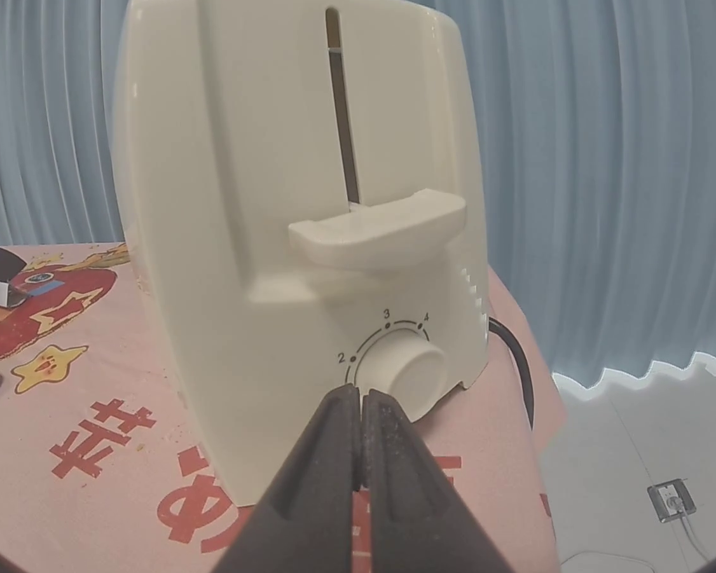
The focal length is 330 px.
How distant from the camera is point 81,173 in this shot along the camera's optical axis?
1.02 meters

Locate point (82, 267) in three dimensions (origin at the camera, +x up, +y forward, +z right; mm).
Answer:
(10, 378, -379)

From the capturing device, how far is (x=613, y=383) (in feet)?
3.27

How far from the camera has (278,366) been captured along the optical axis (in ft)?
0.29

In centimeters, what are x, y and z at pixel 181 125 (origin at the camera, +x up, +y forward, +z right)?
(3.4, 6.1, -3.9)

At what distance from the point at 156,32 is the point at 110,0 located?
1365 millimetres

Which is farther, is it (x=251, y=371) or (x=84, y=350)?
(x=84, y=350)

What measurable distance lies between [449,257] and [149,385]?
0.563 ft

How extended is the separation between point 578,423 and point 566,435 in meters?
0.06

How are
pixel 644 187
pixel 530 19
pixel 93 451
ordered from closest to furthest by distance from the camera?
1. pixel 93 451
2. pixel 530 19
3. pixel 644 187

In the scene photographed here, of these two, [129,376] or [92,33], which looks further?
[92,33]

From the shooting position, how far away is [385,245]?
72 mm

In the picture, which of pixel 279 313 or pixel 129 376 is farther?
pixel 129 376

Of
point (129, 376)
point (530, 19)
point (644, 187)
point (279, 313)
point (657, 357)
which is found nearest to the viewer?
point (279, 313)

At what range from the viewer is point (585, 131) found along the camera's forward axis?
0.68 m

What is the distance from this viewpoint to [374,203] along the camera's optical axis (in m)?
0.10

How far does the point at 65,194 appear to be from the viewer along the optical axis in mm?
1120

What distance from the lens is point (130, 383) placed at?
169 millimetres

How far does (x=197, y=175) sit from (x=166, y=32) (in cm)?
3.4

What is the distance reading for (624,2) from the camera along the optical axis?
48.9 cm

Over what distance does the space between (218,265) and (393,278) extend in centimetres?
5.0

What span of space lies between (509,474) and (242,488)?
9.1 cm

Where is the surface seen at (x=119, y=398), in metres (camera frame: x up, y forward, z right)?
(-0.066, 0.157, -0.128)
